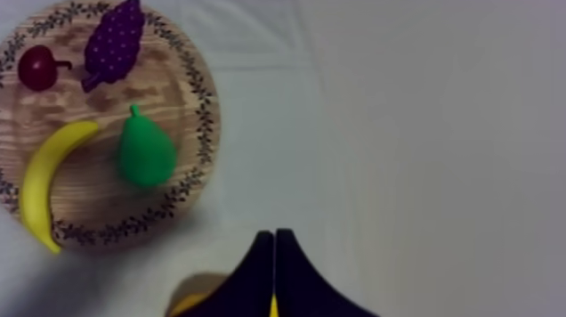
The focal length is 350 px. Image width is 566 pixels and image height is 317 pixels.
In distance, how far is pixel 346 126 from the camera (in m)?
0.536

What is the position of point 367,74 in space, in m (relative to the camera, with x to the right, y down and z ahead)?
(0.124, -0.125, 0.494)

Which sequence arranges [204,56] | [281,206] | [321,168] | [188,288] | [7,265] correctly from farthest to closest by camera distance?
1. [321,168]
2. [281,206]
3. [204,56]
4. [188,288]
5. [7,265]

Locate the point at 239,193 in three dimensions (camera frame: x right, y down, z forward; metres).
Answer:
(-0.056, 0.046, 0.446)

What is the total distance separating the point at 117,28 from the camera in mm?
328

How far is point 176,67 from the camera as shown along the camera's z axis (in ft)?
1.336

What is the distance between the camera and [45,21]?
1.031ft

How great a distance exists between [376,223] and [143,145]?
0.367 meters

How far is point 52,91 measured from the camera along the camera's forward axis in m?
0.322

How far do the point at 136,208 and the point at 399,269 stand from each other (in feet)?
1.298

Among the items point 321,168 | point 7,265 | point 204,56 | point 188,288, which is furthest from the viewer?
point 321,168

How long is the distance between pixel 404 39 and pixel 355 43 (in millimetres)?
83

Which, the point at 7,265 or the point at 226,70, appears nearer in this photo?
the point at 7,265

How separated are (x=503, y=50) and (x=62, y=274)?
0.567 metres

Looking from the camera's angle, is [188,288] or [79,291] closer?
[79,291]

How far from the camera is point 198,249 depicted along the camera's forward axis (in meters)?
0.403

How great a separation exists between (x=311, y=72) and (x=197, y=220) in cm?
28.9

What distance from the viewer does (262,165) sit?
0.471 meters

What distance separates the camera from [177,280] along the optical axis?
1.253 ft

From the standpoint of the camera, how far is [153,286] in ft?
1.195

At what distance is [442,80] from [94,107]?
0.429 meters

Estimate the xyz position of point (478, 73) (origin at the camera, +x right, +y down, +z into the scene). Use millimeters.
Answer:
(241, -106, 371)

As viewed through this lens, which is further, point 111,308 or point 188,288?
point 188,288
